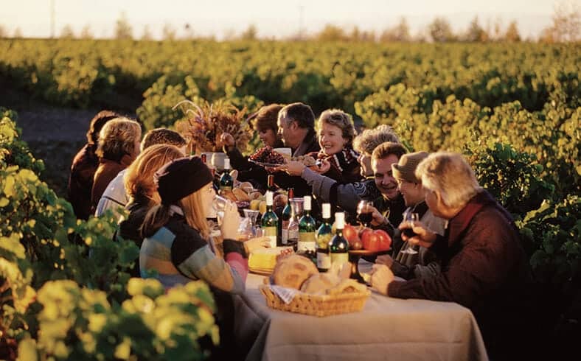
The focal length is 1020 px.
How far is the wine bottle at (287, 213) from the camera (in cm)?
630.1
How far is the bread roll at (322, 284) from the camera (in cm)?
439.5
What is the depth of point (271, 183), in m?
6.44
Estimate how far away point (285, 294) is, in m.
4.32
